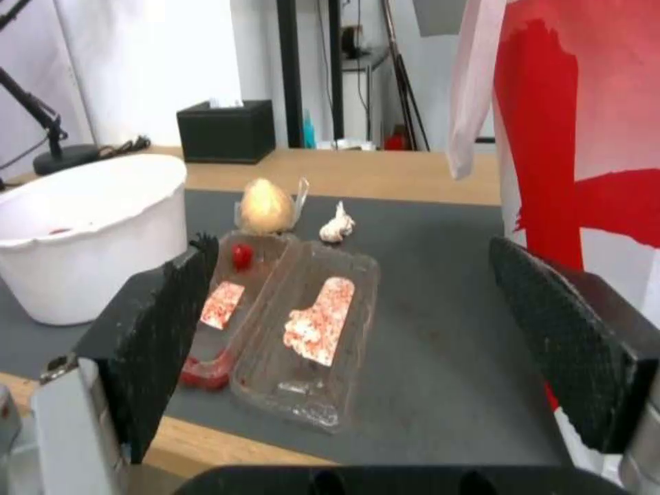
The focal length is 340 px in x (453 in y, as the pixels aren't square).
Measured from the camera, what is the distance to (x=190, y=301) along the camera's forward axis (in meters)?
0.102

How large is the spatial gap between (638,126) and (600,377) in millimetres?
137

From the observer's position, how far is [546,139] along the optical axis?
20.9cm

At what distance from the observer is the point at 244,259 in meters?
0.434

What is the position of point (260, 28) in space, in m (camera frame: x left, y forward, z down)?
(0.198, 0.938, -0.459)

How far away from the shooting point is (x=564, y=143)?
0.196m

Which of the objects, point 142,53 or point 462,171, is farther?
point 142,53

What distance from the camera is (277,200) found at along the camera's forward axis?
1.613 feet

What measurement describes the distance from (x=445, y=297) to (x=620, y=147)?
8.86 inches

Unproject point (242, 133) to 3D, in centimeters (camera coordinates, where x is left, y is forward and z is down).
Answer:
(20.6, 77.6, -19.8)

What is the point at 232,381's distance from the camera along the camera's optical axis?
29.9 cm

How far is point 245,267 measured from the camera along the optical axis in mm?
432

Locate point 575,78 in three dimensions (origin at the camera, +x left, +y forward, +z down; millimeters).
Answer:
(-134, 184, -70)

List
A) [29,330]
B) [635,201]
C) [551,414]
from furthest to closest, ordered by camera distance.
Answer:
[29,330] → [551,414] → [635,201]

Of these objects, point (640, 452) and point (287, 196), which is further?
point (287, 196)

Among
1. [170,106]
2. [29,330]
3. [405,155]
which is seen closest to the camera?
[29,330]

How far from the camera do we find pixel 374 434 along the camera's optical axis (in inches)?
10.35

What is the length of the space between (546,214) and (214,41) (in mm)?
855

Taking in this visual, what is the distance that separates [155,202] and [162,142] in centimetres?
72.7

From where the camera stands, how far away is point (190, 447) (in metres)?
0.271

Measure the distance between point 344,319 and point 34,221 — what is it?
426 millimetres

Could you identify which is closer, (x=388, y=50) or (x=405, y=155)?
(x=405, y=155)

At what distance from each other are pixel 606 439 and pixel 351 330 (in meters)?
0.276
